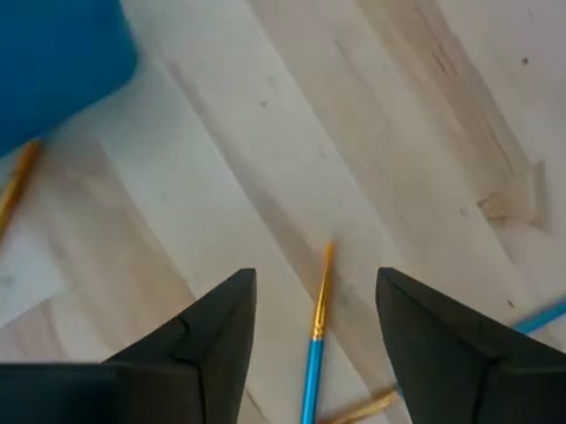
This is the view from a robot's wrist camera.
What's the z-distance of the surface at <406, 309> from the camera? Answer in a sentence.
From where the picture was taken, the surface at <406, 309> is about 3 inches away.
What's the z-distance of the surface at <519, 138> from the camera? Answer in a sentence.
From where the picture was taken, the surface at <519, 138> is about 7 inches away.
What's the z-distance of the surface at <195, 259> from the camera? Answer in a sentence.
From where the picture was taken, the surface at <195, 259> is about 7 inches away.
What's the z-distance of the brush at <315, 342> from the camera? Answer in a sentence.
From where the picture was taken, the brush at <315, 342> is about 7 inches away.
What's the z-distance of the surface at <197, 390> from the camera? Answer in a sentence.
From where the picture was taken, the surface at <197, 390> is about 2 inches away.
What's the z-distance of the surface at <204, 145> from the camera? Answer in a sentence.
From where the picture was taken, the surface at <204, 145> is about 7 inches away.
